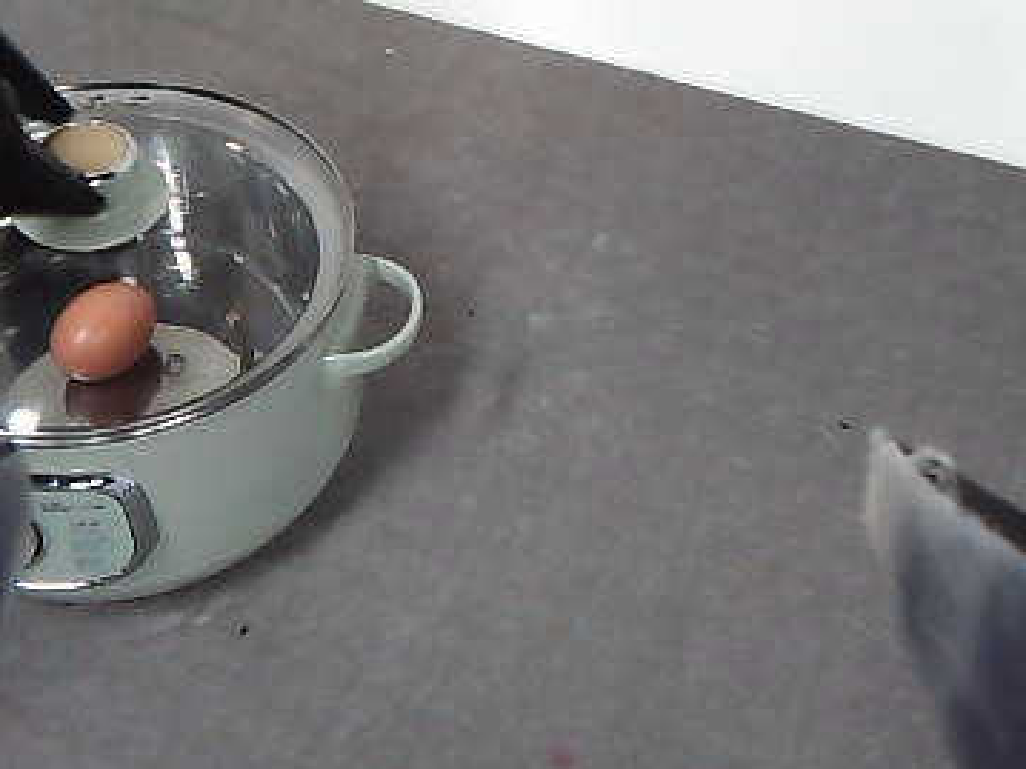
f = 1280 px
Question: how far apart the brown egg near 101,335 and the pot near 172,470
(Unit: mm)
Answer: 111 mm

Question: Does a 100 mm opening suffice to grasp the brown egg near 101,335 across its width?
Answer: yes

Question: Tell me the distance from the viewpoint to the brown egg near 101,335. (Unit: mm)
Answer: 622 mm

Question: Say the depth of the pot. (Unit: mm)
Answer: 539 mm

